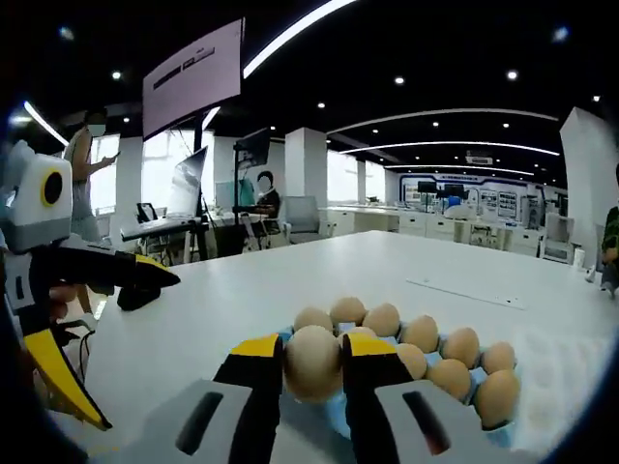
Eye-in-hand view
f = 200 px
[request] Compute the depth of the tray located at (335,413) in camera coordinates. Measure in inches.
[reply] 4.0 inches
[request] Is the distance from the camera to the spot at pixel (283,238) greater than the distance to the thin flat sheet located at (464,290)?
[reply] yes
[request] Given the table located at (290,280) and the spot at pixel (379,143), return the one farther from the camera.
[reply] the spot at pixel (379,143)
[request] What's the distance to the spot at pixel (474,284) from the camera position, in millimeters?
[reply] 352 millimeters
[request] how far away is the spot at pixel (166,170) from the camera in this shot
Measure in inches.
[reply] 134.1 inches
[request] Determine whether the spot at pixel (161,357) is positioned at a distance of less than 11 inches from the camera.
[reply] yes
